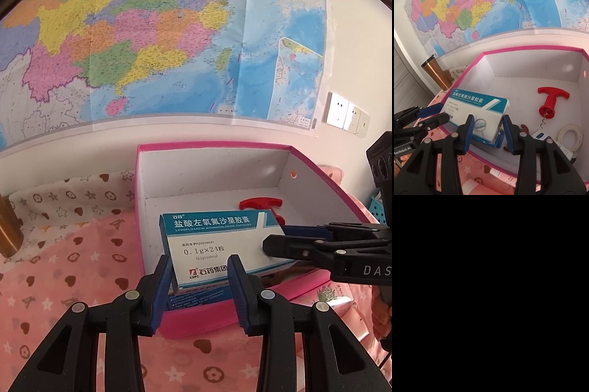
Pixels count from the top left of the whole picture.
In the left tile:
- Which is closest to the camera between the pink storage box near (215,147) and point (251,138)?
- the pink storage box near (215,147)
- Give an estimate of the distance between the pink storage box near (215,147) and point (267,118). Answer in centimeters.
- 13.4 centimeters
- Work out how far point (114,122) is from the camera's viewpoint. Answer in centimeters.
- 27.0 centimeters
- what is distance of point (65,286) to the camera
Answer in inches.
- 7.2 inches
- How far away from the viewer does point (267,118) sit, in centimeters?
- 32.6 centimeters
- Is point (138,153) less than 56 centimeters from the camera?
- yes
